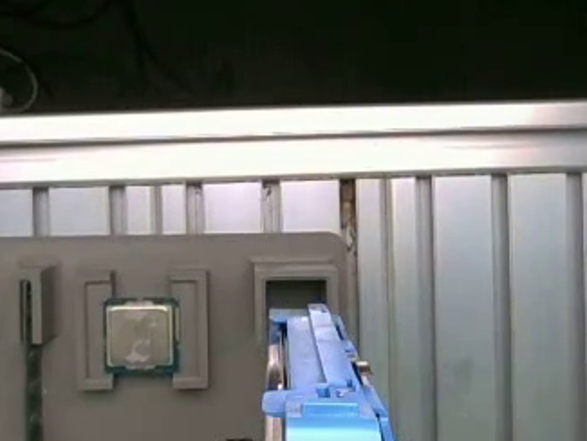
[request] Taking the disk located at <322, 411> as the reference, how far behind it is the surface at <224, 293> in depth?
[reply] ~222 millimeters
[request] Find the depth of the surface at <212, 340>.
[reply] ~363 millimeters
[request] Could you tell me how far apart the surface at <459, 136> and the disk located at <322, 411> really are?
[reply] ~261 millimeters
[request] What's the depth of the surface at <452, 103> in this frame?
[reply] ~372 millimeters
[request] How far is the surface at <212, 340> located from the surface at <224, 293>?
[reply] ~25 millimeters
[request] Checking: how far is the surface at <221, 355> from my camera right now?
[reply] ~364 millimeters
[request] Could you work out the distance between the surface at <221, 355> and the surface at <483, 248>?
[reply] ~147 millimeters
